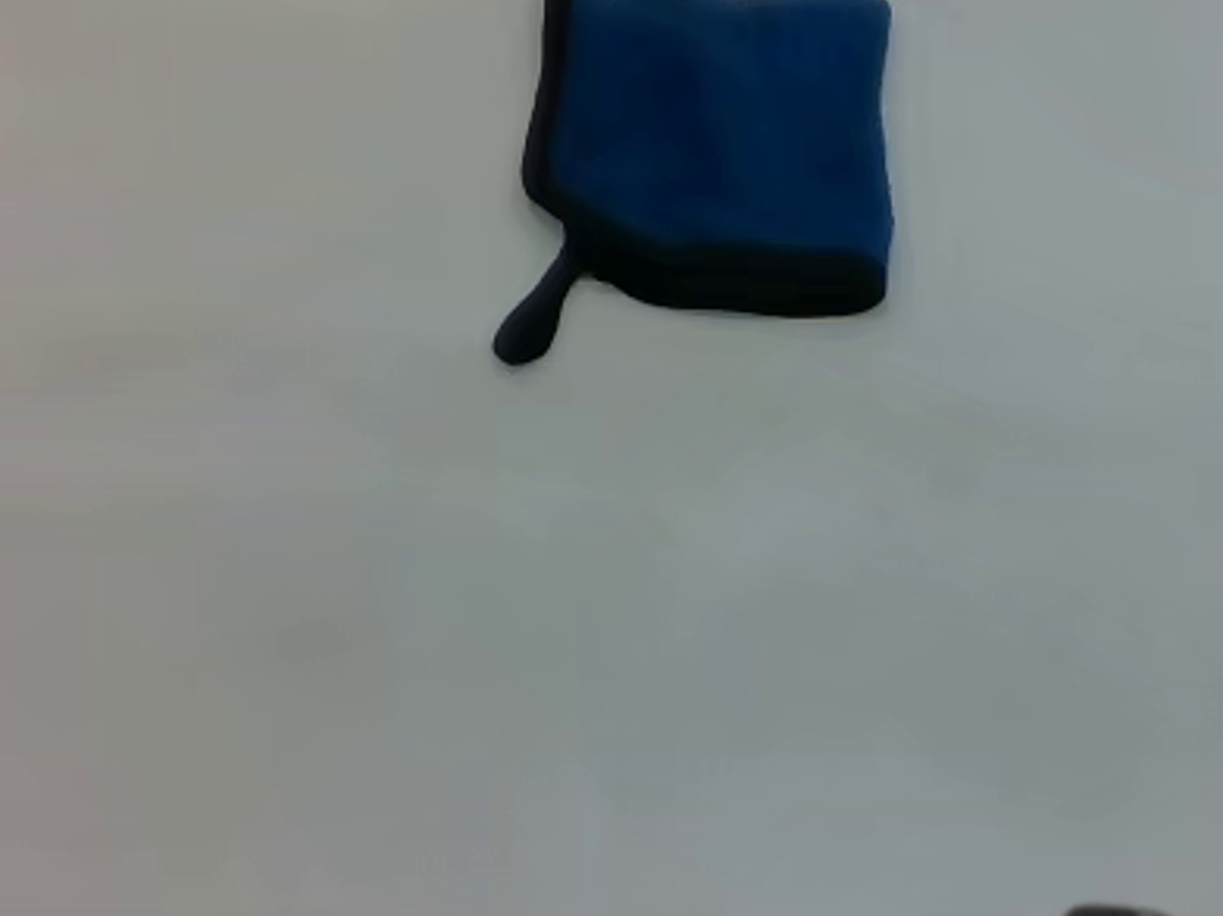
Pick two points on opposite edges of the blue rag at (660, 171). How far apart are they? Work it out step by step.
Real size: about 11.1 cm
Edges: (522, 168), (885, 178)
Size in pixels = sqrt((885 - 522)^2 + (178 - 168)^2) = 363 px
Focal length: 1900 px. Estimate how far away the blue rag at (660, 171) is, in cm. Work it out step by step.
Depth = focal length * real size / size in pixels = 1900 * 11.1 / 363 = 58.1 cm
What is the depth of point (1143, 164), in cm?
59.1
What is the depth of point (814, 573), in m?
0.525
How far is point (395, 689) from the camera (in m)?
0.509
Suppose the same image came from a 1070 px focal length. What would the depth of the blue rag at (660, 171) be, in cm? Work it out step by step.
Depth = focal length * real size / size in pixels = 1070 * 11.1 / 363 = 32.7 cm
